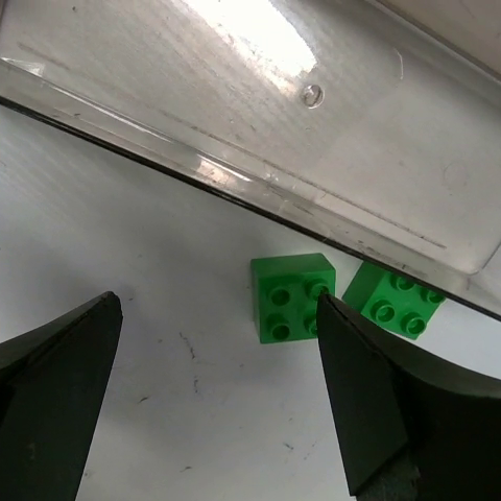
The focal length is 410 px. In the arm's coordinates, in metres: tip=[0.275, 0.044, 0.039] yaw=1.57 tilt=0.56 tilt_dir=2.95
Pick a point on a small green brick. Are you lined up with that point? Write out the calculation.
Small green brick: pixel (289, 282)
Going straight down, the gripper lands at: (212, 272)
Offset right in the image ≈ 0.029 m
Offset up in the image ≈ 0.002 m
Image right, in the arm's axes = (cos(yaw), sin(yaw)) = (cos(1.57), sin(1.57)) = (0.001, 1.000)
Image up, in the arm's axes = (-sin(yaw), cos(yaw)) = (-1.000, 0.001)
Move = offset right * image right + offset up * image up = 0.029 * (0.001, 1.000) + 0.002 * (-1.000, 0.001) = (-0.002, 0.029) m
Goal = tip + move = (0.275, 0.044) + (-0.002, 0.029) = (0.273, 0.073) m
Length of the move = sqrt((-0.002)^2 + 0.029^2) = 0.029 m
Lined up (within 0.02 m)? 0.029 >= 0.02, so no
